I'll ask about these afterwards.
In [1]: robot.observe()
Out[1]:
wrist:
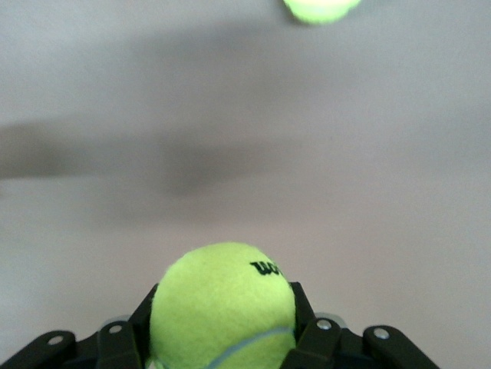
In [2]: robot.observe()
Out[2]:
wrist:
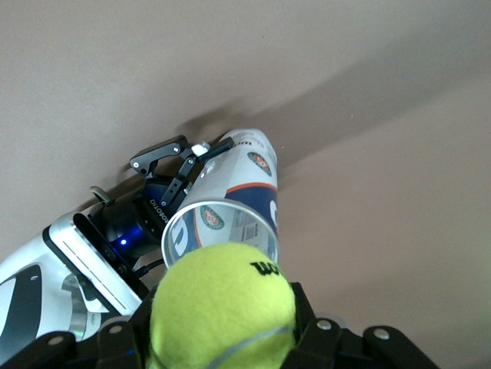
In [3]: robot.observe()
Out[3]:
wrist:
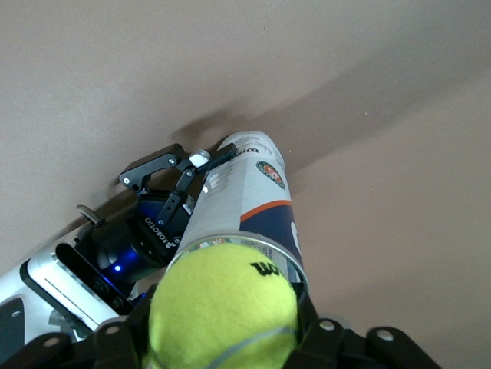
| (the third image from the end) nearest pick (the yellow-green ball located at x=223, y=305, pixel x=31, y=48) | yellow-green ball located at x=223, y=305 |
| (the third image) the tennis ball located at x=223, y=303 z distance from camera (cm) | 11.2 |
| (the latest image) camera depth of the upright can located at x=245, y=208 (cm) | 17.3 |
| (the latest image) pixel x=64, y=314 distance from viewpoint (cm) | 23.3 |
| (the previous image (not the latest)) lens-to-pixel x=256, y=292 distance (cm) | 11.4 |
